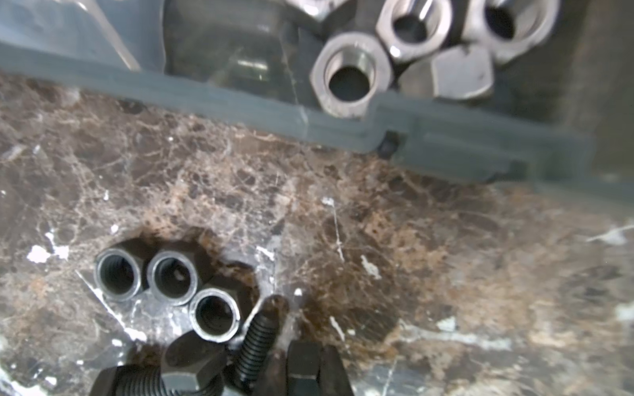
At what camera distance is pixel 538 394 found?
10.4 cm

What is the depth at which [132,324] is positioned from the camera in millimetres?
114

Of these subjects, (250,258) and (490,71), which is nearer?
(490,71)

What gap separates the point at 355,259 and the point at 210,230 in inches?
2.35

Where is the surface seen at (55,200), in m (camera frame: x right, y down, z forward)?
(-0.115, 0.001, 0.112)

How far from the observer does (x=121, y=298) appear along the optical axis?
0.101m

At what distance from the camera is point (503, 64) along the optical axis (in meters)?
0.086

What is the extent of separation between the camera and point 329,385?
7.2 cm

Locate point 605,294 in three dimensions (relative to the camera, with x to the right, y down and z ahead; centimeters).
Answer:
(10.3, 3.2, 10.0)

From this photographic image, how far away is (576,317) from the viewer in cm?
10.1

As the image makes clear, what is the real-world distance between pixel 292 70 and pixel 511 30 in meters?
0.070

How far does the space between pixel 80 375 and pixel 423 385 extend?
0.154m

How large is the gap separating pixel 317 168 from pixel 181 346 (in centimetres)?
8.3

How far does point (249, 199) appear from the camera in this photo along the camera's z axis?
4.18 inches

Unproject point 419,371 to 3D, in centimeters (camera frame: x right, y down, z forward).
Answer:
(4.0, 6.5, 10.6)

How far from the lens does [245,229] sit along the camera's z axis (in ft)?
0.352

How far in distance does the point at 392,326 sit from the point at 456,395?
3.6 cm

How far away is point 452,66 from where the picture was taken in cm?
7.2

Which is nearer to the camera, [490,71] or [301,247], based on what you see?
[490,71]

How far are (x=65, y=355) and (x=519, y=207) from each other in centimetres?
20.2

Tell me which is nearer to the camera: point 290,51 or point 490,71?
point 490,71
